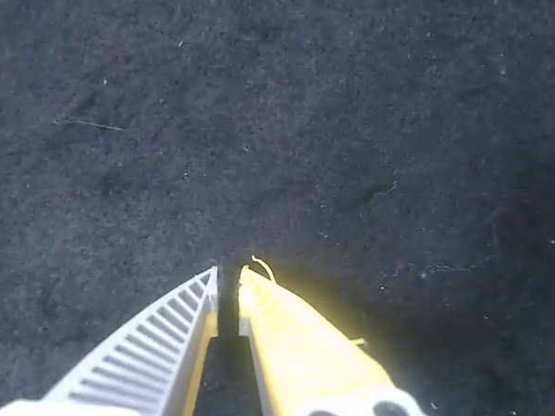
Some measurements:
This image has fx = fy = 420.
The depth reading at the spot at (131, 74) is 0.136m.
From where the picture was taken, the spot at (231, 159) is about 0.134m away.
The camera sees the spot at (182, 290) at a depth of 0.113m.
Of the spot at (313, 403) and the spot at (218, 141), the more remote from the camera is the spot at (218, 141).
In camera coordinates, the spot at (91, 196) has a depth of 0.135m.
